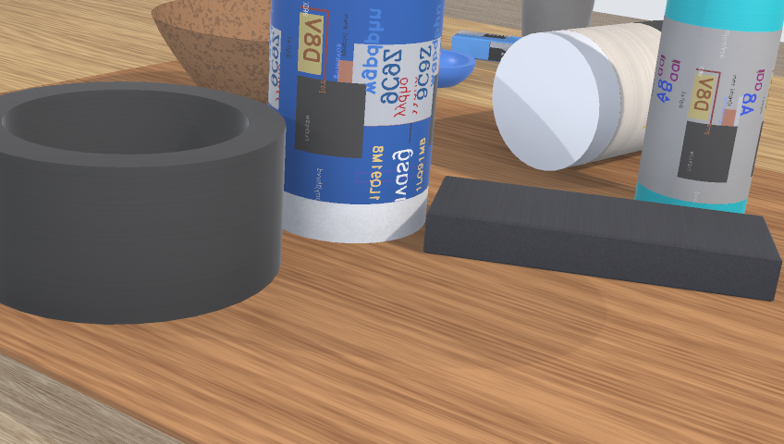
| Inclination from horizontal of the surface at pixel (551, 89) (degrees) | 90 degrees |
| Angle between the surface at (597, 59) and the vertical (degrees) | 48 degrees |
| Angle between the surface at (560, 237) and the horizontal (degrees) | 90 degrees |
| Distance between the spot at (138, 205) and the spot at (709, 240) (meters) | 0.192 meters |
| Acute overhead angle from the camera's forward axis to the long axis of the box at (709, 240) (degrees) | 80 degrees |
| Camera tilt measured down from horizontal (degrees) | 21 degrees |
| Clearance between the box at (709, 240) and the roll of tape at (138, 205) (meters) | 0.051 meters |
